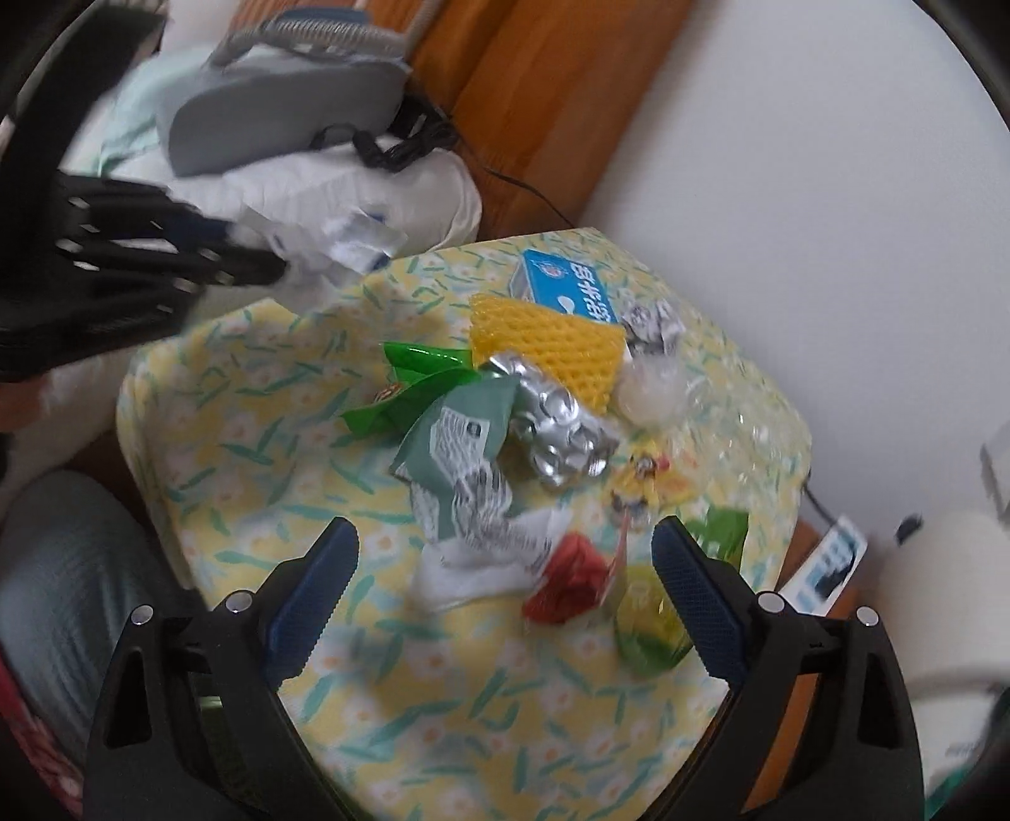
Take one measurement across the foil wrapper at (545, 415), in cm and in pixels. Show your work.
Real span ≈ 3.4 cm
Edges: (517, 438), (572, 394)
Apparent span = √((572 - 517)² + (438 - 394)²) = 70 px
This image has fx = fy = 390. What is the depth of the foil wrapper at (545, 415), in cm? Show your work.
Distance from the camera = focal length · real span / apparent span = 390 · 3.4 / 70 = 18.9 cm
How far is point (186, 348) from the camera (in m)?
0.180
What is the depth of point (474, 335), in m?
0.210
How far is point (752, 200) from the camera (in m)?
0.333
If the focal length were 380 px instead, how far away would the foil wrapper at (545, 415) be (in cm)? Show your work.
Distance from the camera = focal length · real span / apparent span = 380 · 3.4 / 70 = 18.5 cm
